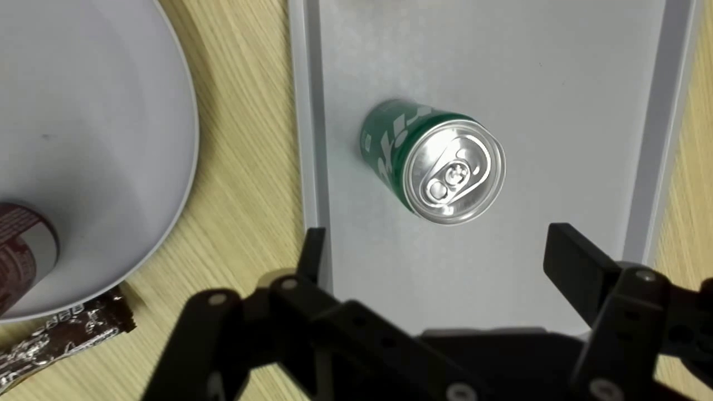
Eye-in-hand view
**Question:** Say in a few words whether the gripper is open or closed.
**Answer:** The gripper is open.

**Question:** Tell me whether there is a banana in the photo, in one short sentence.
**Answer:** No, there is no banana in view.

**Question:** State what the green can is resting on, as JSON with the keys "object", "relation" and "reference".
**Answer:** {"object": "green can", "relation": "on", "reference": "grey tray"}

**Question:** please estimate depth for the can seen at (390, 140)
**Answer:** The can seen at (390, 140) sits about 0.222m away.

